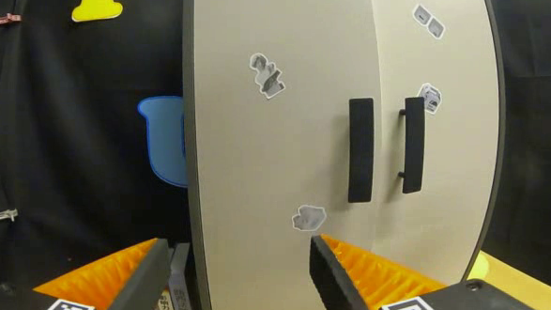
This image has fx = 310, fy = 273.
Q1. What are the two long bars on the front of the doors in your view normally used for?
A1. They are handles, used for pulling the doors open.

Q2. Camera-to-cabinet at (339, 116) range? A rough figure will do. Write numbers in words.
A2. Fifteen inches

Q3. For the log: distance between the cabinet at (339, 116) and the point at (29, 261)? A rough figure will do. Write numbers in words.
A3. Forty-four inches

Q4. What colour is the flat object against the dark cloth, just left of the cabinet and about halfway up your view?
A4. It is blue.

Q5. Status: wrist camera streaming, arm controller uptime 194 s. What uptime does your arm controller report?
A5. The arm controller reports an uptime of 194 s.

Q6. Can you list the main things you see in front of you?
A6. Cabinet doors, handles, stickers, gripper fingers, dark cloth, a blue object and a yellow object

